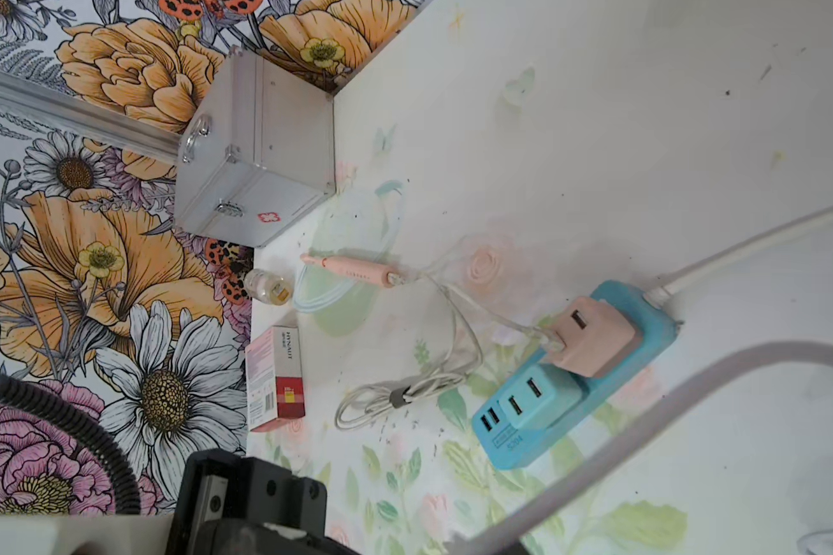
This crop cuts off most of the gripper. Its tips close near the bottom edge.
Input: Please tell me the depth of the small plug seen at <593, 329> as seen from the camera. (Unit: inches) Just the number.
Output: 10.0
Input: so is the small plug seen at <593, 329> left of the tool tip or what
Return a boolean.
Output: false
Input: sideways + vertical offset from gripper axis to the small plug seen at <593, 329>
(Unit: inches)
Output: right by 5.1 / down by 1.5
